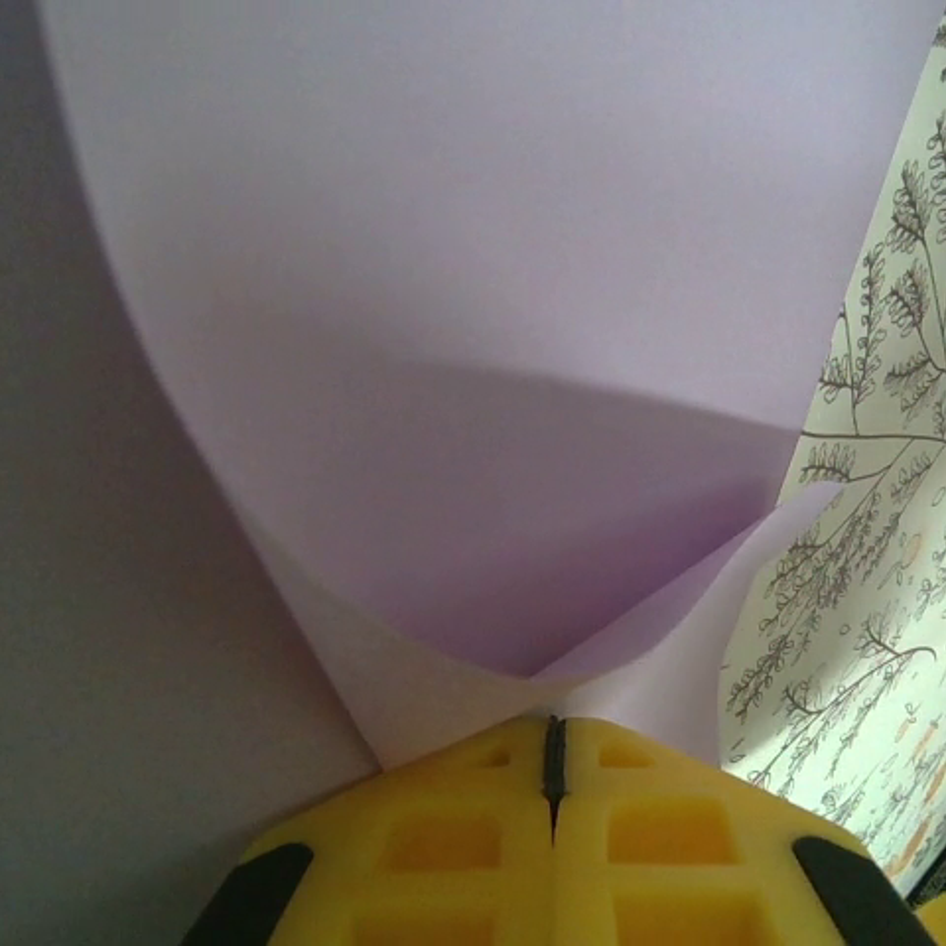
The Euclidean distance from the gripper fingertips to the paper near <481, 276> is 5.9 cm.
